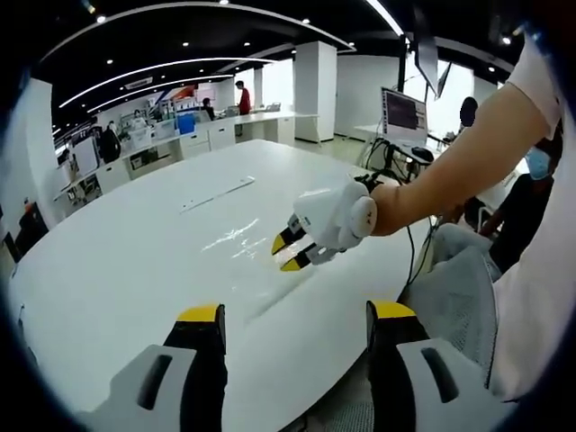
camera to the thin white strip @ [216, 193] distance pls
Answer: approx. 60.9 cm
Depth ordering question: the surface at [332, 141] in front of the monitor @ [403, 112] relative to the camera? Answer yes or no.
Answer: no
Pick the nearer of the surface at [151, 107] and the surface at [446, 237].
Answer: the surface at [446, 237]
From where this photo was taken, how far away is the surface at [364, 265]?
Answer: approx. 36.0 cm
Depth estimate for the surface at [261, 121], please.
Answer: approx. 265.1 cm
